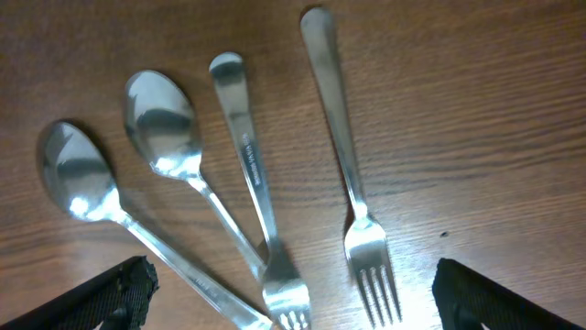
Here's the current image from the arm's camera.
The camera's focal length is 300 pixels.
Q: If the arm reached for the image centre instead of the spoon @ column 76, row 174, which way would it be off from the spoon @ column 76, row 174, right or left?
A: Right
Q: Would nudging the spoon @ column 76, row 174 a little to the left in the camera's view make the gap between the spoon @ column 76, row 174 and the gripper larger or smaller?
A: Larger
